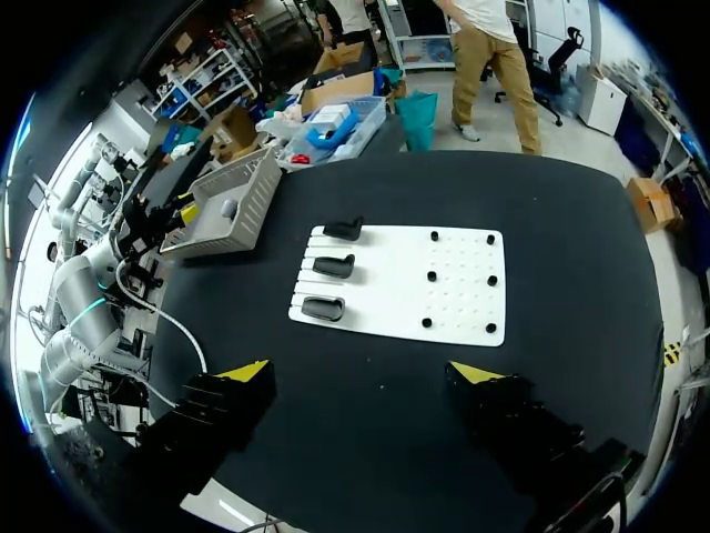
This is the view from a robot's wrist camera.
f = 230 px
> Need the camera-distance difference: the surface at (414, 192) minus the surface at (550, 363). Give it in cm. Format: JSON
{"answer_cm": 15.4}
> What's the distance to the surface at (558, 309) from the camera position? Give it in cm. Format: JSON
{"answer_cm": 22.8}
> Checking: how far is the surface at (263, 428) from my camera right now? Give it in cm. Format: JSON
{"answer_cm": 29.1}
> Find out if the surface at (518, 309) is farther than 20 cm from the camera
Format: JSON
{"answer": true}
